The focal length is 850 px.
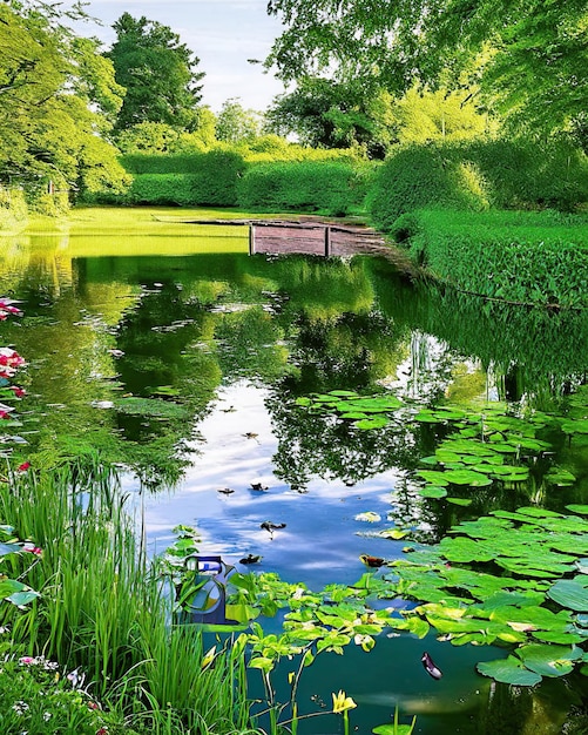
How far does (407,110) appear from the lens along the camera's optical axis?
4328 cm

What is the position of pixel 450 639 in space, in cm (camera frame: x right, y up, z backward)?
(64, -112, -350)

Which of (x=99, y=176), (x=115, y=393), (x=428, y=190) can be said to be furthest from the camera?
(x=99, y=176)

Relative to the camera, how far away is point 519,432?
6.68m

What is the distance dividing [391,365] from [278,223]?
18.3 metres

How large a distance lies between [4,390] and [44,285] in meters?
11.7

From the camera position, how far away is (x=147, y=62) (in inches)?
2315

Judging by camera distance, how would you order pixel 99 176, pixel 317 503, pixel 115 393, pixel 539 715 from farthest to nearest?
1. pixel 99 176
2. pixel 115 393
3. pixel 317 503
4. pixel 539 715

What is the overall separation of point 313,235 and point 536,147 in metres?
10.7

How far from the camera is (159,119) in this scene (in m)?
58.1

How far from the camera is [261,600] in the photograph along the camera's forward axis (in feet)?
12.1

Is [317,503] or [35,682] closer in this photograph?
[35,682]

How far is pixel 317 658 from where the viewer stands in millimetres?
3396

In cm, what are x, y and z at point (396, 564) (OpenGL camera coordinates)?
(50, -96, -415)

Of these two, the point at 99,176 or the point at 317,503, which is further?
the point at 99,176

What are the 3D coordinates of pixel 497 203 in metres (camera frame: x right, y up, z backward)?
(5.70, 4.60, -23.95)

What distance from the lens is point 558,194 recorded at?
24188mm

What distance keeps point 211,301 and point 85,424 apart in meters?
7.82

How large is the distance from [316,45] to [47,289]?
286 inches

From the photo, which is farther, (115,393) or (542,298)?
(542,298)

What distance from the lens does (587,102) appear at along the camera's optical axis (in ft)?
56.8

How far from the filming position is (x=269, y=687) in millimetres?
2904

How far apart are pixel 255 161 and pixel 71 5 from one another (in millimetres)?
19044
